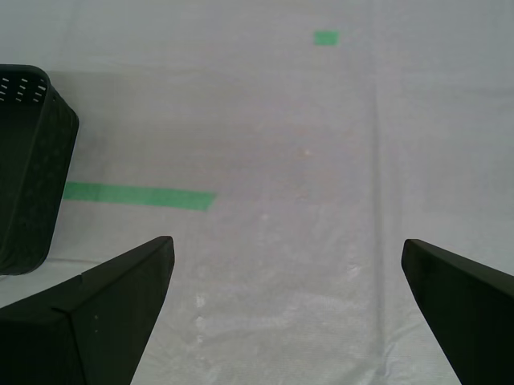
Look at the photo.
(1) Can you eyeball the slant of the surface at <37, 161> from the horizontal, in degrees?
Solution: About 84 deg
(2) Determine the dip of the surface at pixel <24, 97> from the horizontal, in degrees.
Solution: About 82 deg
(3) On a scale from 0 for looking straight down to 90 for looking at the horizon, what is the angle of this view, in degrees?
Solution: About 17 deg
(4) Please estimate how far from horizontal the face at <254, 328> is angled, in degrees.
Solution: About 0 deg
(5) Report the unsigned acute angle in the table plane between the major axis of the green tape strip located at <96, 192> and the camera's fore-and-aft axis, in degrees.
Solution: About 81 deg
